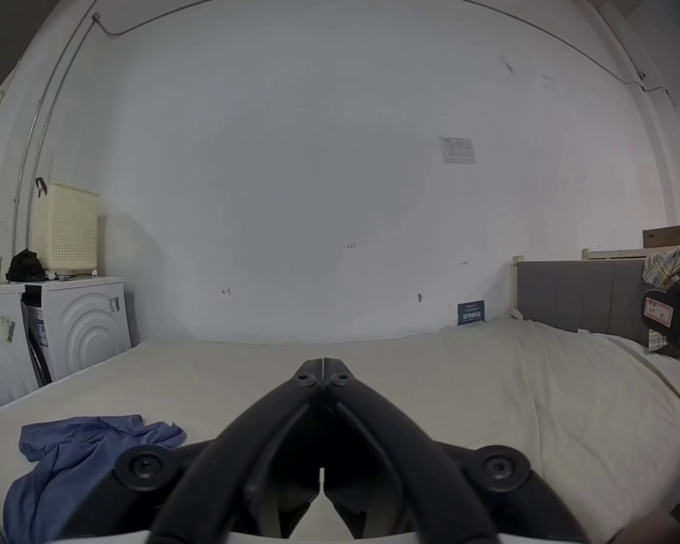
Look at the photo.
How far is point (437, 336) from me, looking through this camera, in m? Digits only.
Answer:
1.142
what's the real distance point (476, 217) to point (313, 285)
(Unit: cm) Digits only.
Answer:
97.0
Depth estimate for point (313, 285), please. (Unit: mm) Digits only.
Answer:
1248
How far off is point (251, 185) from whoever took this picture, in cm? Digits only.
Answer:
121.3
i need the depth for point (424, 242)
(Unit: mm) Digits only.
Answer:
1276
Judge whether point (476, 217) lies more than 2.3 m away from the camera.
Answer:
no
